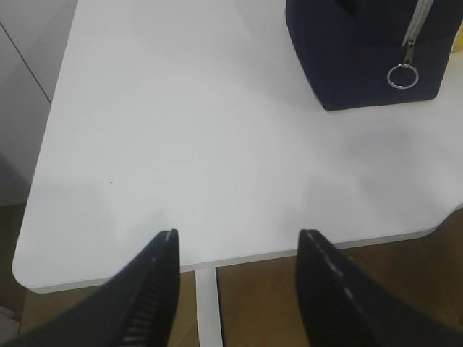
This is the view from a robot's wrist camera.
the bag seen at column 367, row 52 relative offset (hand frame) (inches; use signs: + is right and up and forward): (+5.2, +1.8, +10.9)
